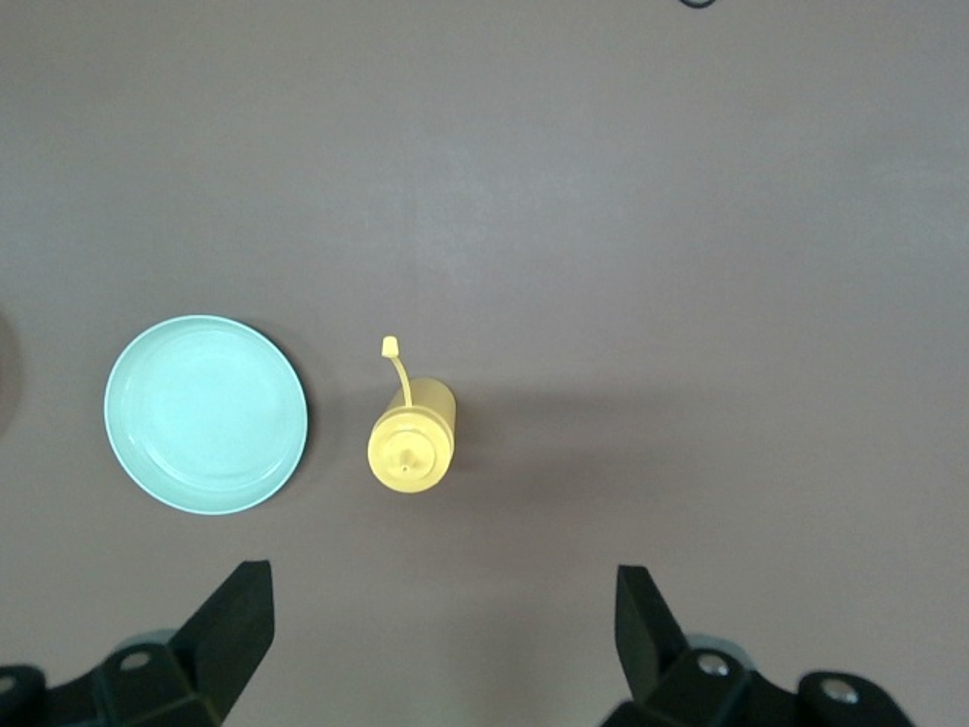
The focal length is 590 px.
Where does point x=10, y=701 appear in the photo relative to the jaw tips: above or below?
below
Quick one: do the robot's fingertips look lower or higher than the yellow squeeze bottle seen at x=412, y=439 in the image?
lower
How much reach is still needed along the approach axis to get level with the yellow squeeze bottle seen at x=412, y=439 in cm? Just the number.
25.8
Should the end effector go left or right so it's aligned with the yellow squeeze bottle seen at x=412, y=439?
left
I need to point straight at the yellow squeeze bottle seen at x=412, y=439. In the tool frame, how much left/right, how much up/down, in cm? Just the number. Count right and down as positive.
[-4.1, 2.3]
